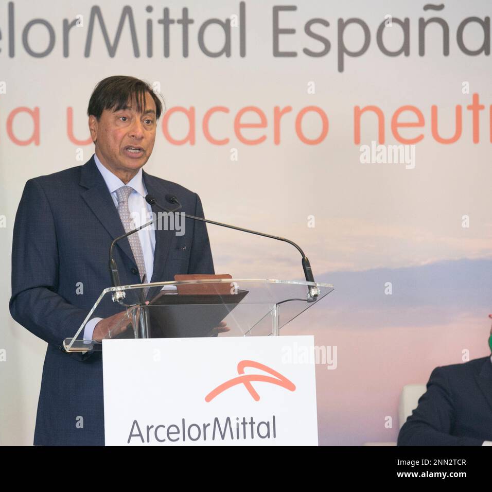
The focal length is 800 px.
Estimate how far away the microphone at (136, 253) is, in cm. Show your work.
Edge pixels: (127, 206), (122, 303)
Real span parallel to the image plane ≈ 27.7 cm
Span in pixels = √((127 - 122)² + (303 - 206)²) = 97 px
Depth = focal length × real span / span in pixels = 800 × 27.7 / 97 = 228.5 cm
